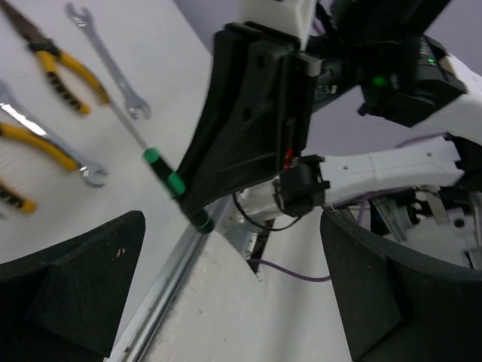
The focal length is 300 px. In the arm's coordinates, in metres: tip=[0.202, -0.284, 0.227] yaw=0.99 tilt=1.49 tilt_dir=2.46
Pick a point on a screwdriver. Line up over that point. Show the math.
Screwdriver: at (173, 182)
Spot straight below the gripper: (53, 287)
Gap right in the picture ~ -0.005 m, after correcting for the viewing angle (in raw pixels, the point is right of the landing spot)
Gap up in the picture ~ 0.039 m
Picture right, in the arm's axes = (cos(yaw), sin(yaw)) = (cos(0.99), sin(0.99)) = (0.549, 0.836)
Picture up, in the arm's axes = (-sin(yaw), cos(yaw)) = (-0.836, 0.549)
Move = gap right * picture right + gap up * picture up = -0.005 * (0.549, 0.836) + 0.039 * (-0.836, 0.549) = (-0.035, 0.017) m
Target = tip + move = (0.202, -0.284) + (-0.035, 0.017) = (0.167, -0.267) m
Length of the move = sqrt((-0.035)**2 + 0.017**2) = 0.039 m
Lined up already (within 0.02 m)? 0.039 >= 0.02, so no
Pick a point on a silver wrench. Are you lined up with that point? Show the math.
Silver wrench: at (84, 20)
Spot straight below the gripper: (53, 287)
Gap right in the picture ~ -0.073 m, after correcting for the viewing angle (in raw pixels, the point is right of the landing spot)
Gap up in the picture ~ 0.350 m
Picture right, in the arm's axes = (cos(yaw), sin(yaw)) = (cos(0.99), sin(0.99)) = (0.549, 0.836)
Picture up, in the arm's axes = (-sin(yaw), cos(yaw)) = (-0.836, 0.549)
Move = gap right * picture right + gap up * picture up = -0.073 * (0.549, 0.836) + 0.350 * (-0.836, 0.549) = (-0.333, 0.131) m
Target = tip + move = (0.202, -0.284) + (-0.333, 0.131) = (-0.131, -0.153) m
Length of the move = sqrt((-0.333)**2 + 0.131**2) = 0.358 m
Lined up (within 0.02 m)? 0.358 >= 0.02, so no
